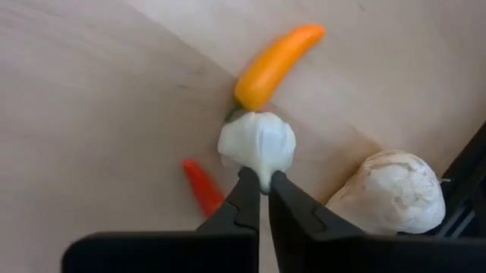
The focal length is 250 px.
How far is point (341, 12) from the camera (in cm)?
12.4
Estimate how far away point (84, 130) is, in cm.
11.1
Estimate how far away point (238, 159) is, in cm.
11.1
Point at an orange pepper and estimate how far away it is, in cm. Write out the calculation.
Pixel: (257, 84)
Edges: (241, 105), (308, 25)
Apparent span = √((308 − 241)² + (105 − 25)²) = 104 px
Real span ≈ 5.0 cm
Distance from the camera = focal length × real span ÷ apparent span = 250 × 5.0 ÷ 104 = 12.0 cm
